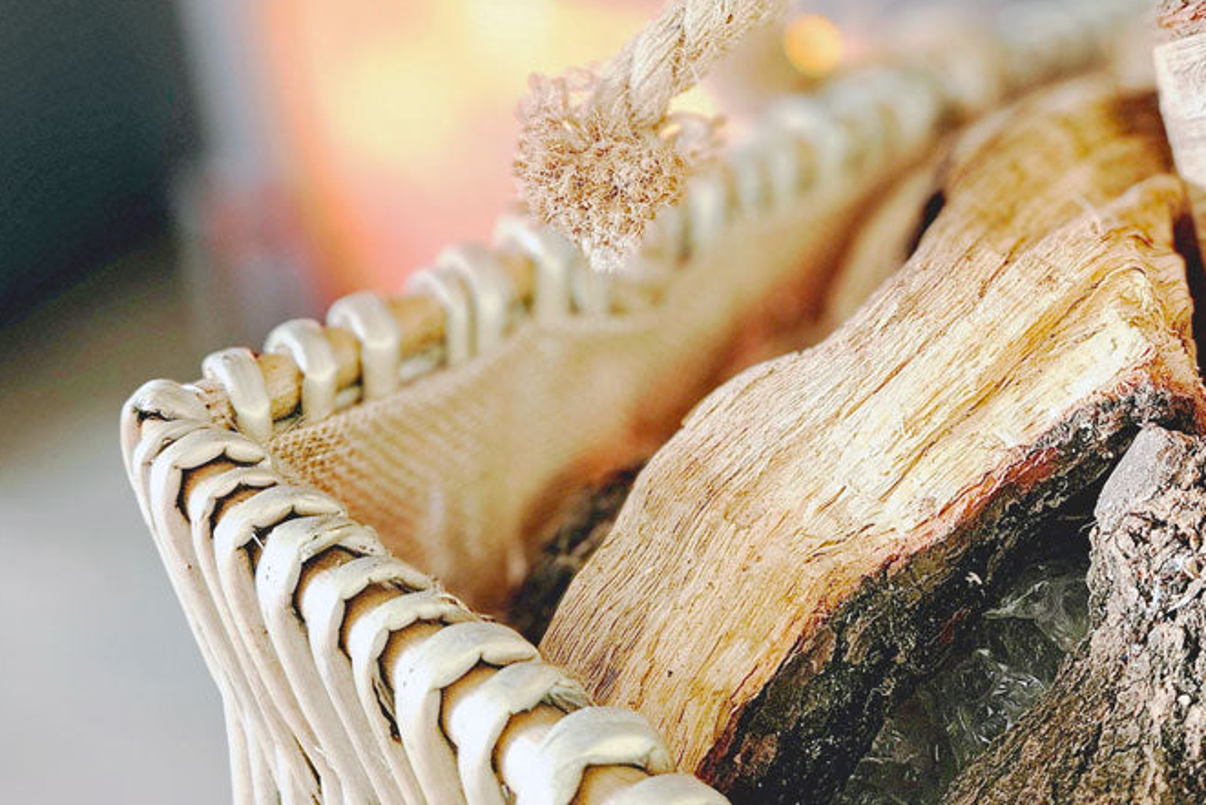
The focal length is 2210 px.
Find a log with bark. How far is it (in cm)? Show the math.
Pixel: (894, 459)
Opposite edges: (659, 727), (1163, 141)
Size in the image = sqrt((1163 - 659)**2 + (727 - 141)**2) = 773 px
Physical size ~ 17.7 cm
Distance from the camera = focal length * physical size / size in the image = 2210 * 17.7 / 773 = 50.6 cm
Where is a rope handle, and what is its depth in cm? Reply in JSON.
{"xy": [632, 94], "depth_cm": 51.0}
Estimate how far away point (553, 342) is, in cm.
58.7
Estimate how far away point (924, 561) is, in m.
0.491
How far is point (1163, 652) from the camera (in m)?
0.471
